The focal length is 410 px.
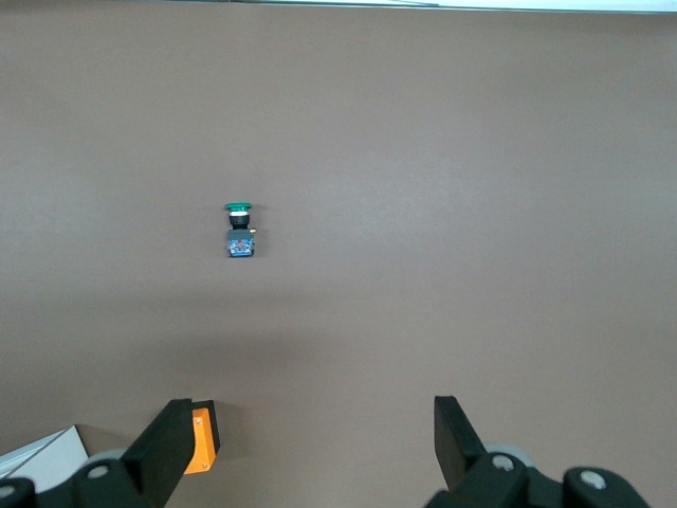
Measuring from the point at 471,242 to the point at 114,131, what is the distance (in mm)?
561

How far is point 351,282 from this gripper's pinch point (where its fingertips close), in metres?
0.46

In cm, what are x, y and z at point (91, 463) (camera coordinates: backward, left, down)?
(-10.6, 6.5, 5.4)

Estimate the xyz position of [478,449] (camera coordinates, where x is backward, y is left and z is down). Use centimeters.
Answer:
(-11.5, -3.9, 5.5)

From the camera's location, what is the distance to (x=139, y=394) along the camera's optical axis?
0.62 meters

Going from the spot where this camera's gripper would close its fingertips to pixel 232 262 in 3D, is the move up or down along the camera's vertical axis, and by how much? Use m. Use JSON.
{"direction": "up", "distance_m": 0.049}

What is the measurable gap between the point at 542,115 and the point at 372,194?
0.29 m

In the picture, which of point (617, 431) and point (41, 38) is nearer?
point (41, 38)

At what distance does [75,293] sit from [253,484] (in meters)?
0.40

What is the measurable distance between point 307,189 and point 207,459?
409 mm

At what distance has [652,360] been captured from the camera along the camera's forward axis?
65.1 centimetres

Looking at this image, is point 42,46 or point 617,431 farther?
point 617,431

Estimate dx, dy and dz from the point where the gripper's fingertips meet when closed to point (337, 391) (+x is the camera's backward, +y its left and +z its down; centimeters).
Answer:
(-47.0, -0.6, 15.0)

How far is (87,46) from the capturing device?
59.5cm

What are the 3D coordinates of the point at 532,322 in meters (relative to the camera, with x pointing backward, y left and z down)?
(-0.641, -0.301, 0.105)

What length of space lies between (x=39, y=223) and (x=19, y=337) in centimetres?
17.3

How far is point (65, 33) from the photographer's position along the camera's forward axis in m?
0.59

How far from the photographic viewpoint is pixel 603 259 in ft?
2.10

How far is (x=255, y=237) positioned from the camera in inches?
24.34

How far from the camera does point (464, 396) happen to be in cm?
64.2

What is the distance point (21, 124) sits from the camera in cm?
59.6

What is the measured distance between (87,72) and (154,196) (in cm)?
20.5

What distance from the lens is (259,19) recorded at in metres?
0.60

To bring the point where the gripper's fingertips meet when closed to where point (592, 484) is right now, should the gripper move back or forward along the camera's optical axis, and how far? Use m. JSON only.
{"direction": "back", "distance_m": 0.071}

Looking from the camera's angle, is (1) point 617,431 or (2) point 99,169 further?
(1) point 617,431
